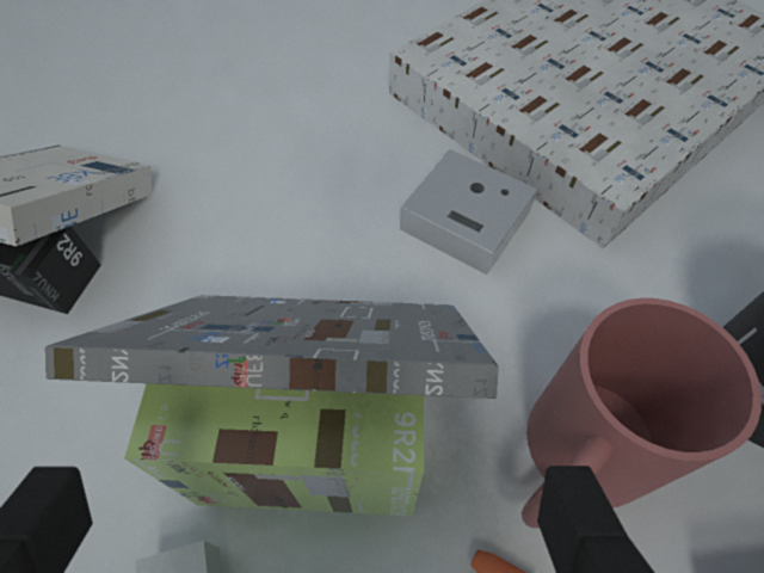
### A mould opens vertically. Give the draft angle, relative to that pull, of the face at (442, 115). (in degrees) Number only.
0

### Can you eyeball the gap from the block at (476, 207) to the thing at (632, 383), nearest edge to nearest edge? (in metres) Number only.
0.08

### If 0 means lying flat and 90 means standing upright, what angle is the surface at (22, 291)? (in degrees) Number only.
90

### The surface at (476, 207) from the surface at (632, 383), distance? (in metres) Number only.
0.14

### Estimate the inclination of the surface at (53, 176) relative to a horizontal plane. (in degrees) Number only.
34

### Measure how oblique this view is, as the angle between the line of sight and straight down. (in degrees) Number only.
32

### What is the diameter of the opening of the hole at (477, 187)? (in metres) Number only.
0.01

